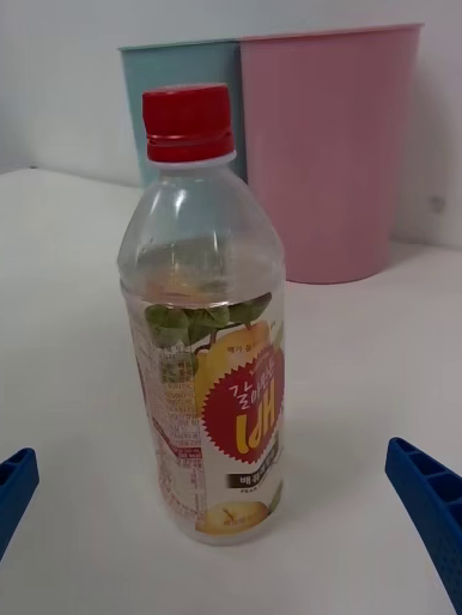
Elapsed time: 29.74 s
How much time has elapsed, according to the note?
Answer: 29.74 s
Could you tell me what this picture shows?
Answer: A clear plastic drink bottle with a label stands on a white surface between two blue gripper fingers, with two pastel containers behind it.
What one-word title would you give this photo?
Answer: Bottle
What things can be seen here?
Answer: A bottle, two bins, blue gripper fingers
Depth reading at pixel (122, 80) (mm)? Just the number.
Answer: 750
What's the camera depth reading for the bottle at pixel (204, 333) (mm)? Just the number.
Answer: 174
